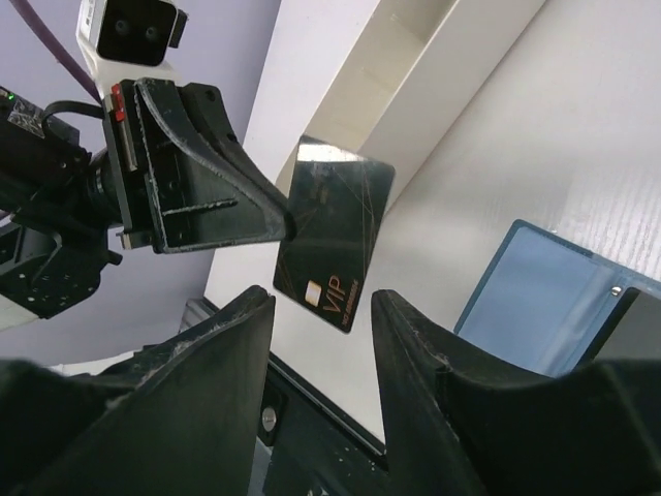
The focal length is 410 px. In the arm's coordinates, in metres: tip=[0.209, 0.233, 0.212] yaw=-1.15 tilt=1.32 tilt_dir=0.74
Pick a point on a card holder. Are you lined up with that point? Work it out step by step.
Card holder: pixel (537, 300)
Going straight down, the gripper lands at: (552, 328)
Offset right in the image ≈ -0.005 m
Offset up in the image ≈ 0.019 m
Image right, in the arm's axes = (cos(yaw), sin(yaw)) = (cos(-1.15), sin(-1.15)) = (0.408, -0.913)
Image up, in the arm's axes = (-sin(yaw), cos(yaw)) = (0.913, 0.408)
Move = offset right * image right + offset up * image up = -0.005 * (0.408, -0.913) + 0.019 * (0.913, 0.408) = (0.015, 0.012) m
Goal = tip + move = (0.209, 0.233) + (0.015, 0.012) = (0.224, 0.245) m
Distance to move = sqrt(0.015^2 + 0.012^2) = 0.019 m
Lined up (within 0.02 m)? 0.019 < 0.02, so yes
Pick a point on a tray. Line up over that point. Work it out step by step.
Tray: pixel (413, 71)
Going straight down, the gripper lands at: (552, 328)
Offset right in the image ≈ -0.047 m
Offset up in the image ≈ 0.198 m
Image right, in the arm's axes = (cos(yaw), sin(yaw)) = (cos(-1.15), sin(-1.15)) = (0.408, -0.913)
Image up, in the arm's axes = (-sin(yaw), cos(yaw)) = (0.913, 0.408)
Move = offset right * image right + offset up * image up = -0.047 * (0.408, -0.913) + 0.198 * (0.913, 0.408) = (0.162, 0.124) m
Goal = tip + move = (0.209, 0.233) + (0.162, 0.124) = (0.371, 0.357) m
Distance to move = sqrt(0.162^2 + 0.124^2) = 0.204 m
Lined up already (within 0.02 m)? 0.204 >= 0.02, so no
